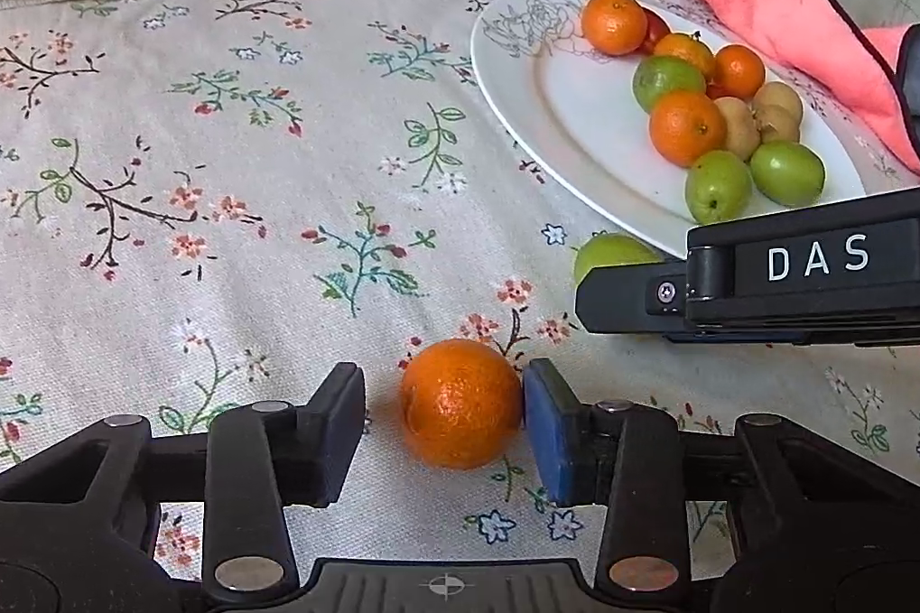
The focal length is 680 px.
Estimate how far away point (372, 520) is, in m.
0.154
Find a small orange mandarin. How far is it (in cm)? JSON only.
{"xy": [461, 402], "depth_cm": 14.0}
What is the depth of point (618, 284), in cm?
18.0
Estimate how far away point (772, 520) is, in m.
0.068
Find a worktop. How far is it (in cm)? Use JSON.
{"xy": [104, 170], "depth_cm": 20.5}
